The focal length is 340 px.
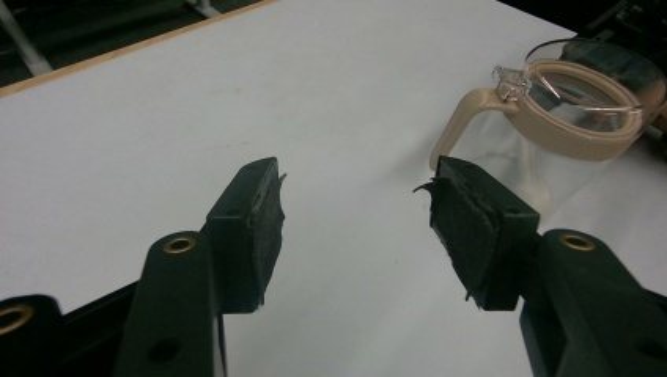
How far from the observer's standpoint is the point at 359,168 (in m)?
0.282

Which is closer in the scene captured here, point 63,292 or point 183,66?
point 63,292

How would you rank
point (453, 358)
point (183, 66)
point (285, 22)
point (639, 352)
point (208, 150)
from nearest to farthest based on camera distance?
point (639, 352) → point (453, 358) → point (208, 150) → point (183, 66) → point (285, 22)

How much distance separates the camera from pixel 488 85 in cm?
37.5

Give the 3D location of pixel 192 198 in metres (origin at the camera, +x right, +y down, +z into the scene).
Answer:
(-0.102, 0.007, 0.248)

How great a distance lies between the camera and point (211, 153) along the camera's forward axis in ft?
0.906

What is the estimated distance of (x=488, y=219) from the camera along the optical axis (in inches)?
3.07

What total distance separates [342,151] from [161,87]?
184 mm

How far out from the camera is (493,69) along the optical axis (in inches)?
15.65

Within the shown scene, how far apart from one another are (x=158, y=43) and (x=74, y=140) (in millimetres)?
152

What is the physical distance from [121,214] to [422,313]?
0.694 ft

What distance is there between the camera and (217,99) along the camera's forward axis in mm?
317

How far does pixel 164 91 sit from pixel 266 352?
25.2 centimetres

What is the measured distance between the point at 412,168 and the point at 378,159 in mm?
30

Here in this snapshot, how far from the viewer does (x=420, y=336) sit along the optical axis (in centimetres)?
20.4

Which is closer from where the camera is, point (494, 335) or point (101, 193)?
point (494, 335)

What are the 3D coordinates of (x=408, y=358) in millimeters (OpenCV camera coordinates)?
(43, 98, 196)

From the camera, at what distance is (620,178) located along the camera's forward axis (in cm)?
30.5

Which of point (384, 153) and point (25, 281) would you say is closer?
point (25, 281)

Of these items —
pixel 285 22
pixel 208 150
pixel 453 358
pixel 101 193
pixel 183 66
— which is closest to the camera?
pixel 453 358

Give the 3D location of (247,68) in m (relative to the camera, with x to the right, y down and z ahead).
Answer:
(-0.089, -0.125, 0.352)

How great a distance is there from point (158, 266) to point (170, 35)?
1.280 feet

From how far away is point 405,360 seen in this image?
7.69 inches
